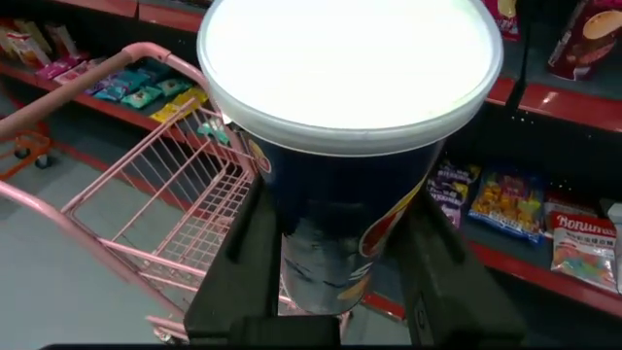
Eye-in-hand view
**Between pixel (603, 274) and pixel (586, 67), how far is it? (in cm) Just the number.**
49.2

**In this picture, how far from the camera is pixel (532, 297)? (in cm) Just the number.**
106.0

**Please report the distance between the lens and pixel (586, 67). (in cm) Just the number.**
47.5

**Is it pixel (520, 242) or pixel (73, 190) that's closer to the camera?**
pixel (520, 242)

